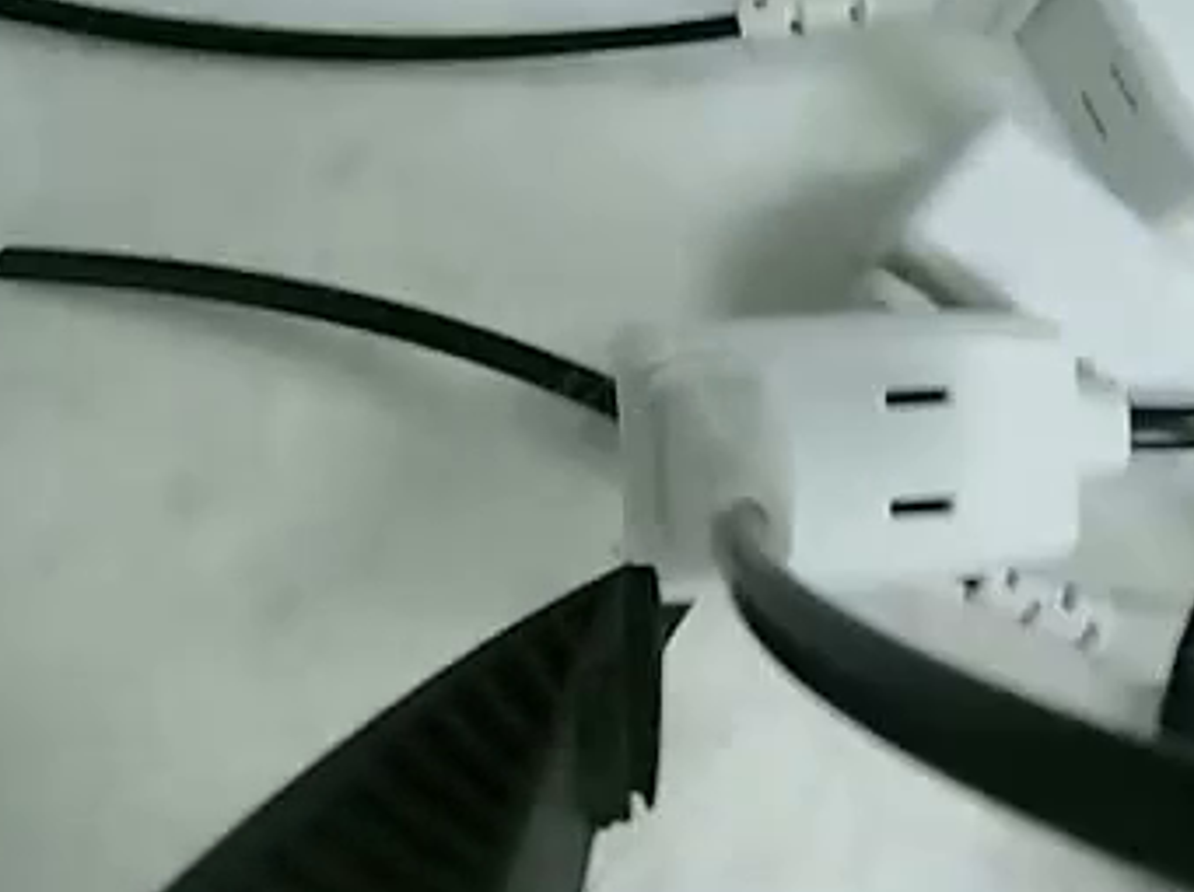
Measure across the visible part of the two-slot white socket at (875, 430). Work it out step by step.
Real span ~ 3.0 cm
Edge pixels: (871, 311), (881, 580)
Span in pixels = sqrt((881 - 871)**2 + (580 - 311)**2) = 269 px
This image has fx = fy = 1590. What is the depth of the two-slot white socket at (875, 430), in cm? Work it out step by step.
Distance from the camera = focal length * real span / span in pixels = 1590 * 3.0 / 269 = 17.7 cm
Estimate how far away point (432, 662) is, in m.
0.202
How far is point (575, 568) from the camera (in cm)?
20.5
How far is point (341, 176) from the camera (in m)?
0.210
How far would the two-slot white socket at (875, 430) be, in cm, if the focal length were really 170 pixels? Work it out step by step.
Distance from the camera = focal length * real span / span in pixels = 170 * 3.0 / 269 = 1.9 cm
